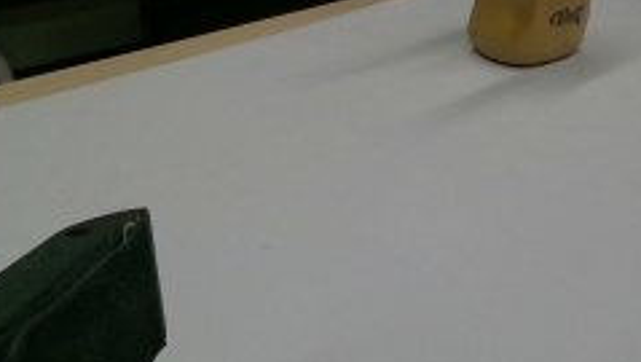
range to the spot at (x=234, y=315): 206 mm
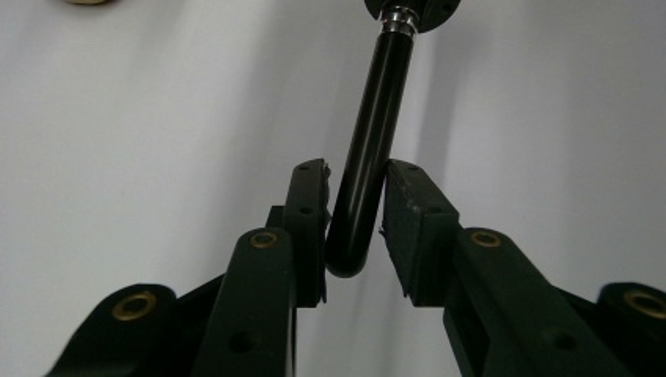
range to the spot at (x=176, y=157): 162 mm
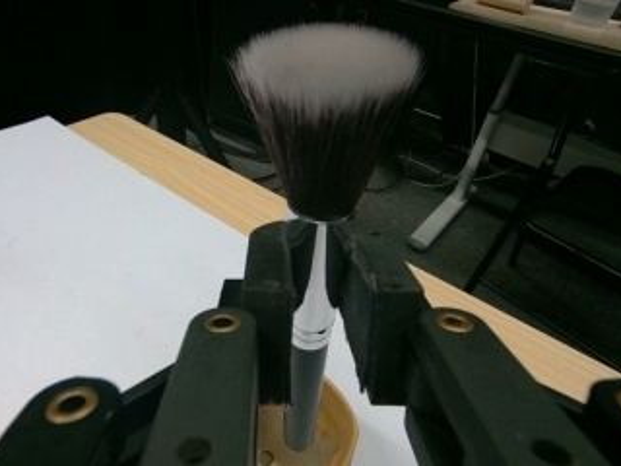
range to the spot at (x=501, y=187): 1816 mm
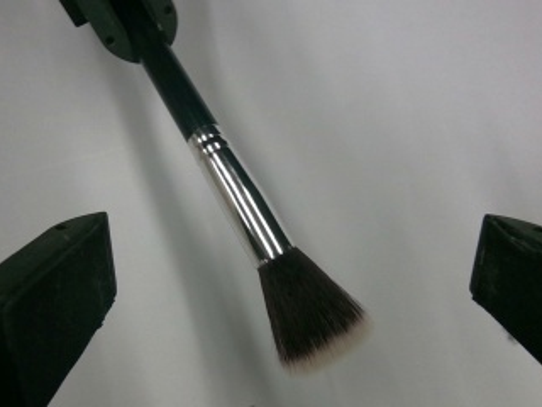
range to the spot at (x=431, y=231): 172 mm
